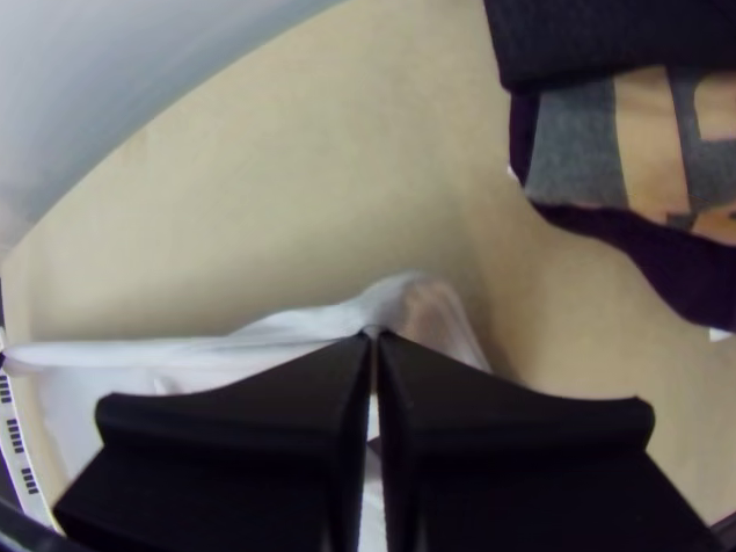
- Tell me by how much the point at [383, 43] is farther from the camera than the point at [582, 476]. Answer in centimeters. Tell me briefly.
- Around 17.4 centimetres, I think.
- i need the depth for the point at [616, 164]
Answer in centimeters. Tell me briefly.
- 7.9 centimetres or so.
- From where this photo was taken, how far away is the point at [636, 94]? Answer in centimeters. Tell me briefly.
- Depth: 7.1 centimetres.
